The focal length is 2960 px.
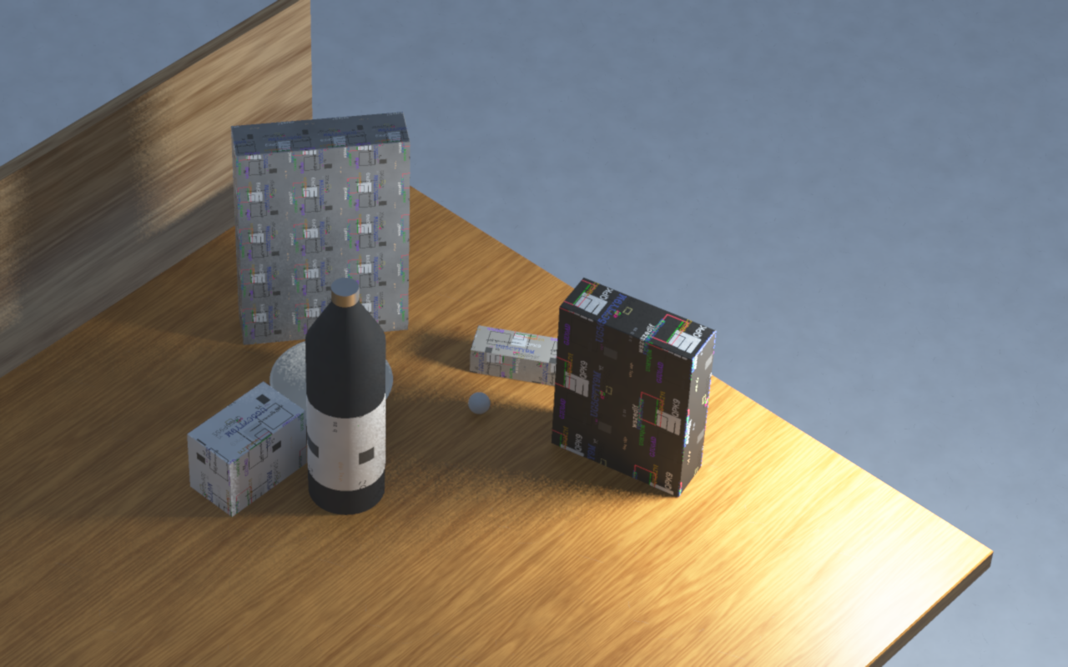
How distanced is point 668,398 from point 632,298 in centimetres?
12.1

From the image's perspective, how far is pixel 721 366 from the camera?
455.2 cm

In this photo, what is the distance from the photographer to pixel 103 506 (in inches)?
132.03

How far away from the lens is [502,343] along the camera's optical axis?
351.8cm

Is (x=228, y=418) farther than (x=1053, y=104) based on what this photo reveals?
No

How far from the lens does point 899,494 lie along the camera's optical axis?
341.4 centimetres

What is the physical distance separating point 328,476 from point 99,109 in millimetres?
571

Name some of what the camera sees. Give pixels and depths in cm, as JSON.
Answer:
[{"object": "box", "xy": [320, 220], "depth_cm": 344.0}]

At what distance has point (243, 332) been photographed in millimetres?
3539

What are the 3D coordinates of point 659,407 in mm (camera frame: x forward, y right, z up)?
(3321, 141, -83)

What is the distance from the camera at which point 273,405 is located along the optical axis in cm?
335.9

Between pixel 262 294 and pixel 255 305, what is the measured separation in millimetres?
18

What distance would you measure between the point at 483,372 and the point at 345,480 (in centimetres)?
28.6

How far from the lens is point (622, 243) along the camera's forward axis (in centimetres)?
475.1

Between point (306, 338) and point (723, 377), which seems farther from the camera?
point (723, 377)

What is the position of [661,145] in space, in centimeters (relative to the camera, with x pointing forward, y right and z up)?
(493.5, 21.2, 31.4)

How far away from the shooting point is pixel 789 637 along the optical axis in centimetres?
324.9

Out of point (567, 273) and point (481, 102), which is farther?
point (481, 102)
